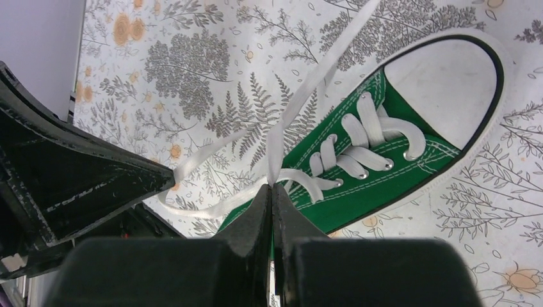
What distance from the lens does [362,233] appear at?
23.9 cm

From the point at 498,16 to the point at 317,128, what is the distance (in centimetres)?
13.9

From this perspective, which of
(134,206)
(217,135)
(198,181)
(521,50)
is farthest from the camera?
(134,206)

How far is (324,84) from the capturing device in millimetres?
247

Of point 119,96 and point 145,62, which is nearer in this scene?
point 145,62

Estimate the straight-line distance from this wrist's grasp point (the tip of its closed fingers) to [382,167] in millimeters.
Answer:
80

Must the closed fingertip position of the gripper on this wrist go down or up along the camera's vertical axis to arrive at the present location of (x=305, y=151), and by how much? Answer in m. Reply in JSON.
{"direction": "up", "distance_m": 0.022}

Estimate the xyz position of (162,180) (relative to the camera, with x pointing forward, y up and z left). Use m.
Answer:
(0.204, -0.018, 0.082)

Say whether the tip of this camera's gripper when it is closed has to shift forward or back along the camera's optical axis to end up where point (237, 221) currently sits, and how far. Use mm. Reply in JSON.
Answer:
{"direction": "back", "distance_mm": 55}

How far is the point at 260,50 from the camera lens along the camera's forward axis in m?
0.281

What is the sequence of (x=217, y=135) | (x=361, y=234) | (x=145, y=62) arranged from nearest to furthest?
(x=361, y=234) → (x=217, y=135) → (x=145, y=62)

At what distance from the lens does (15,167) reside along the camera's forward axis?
14.0cm

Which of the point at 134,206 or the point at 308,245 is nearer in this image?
the point at 308,245

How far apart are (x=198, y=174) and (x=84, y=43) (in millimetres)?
347

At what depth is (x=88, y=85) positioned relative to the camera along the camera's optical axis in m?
0.476

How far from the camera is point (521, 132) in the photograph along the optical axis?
17.9 centimetres

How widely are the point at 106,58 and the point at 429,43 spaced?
461 mm

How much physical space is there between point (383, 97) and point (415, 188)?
2.62 inches

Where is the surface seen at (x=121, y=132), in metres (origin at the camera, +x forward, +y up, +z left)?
(0.428, 0.037, 0.238)

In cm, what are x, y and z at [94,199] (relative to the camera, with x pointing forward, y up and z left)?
(17.5, -2.7, 11.4)

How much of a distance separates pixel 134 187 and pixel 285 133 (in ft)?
0.466

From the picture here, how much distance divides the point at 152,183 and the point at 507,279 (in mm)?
256

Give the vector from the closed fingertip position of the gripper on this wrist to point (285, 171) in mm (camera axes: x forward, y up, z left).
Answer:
(41, 8, -9)

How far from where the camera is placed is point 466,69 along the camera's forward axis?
158 mm

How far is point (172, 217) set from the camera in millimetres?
375

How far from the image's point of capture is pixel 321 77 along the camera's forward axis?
9.77 inches

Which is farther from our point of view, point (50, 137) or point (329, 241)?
point (50, 137)
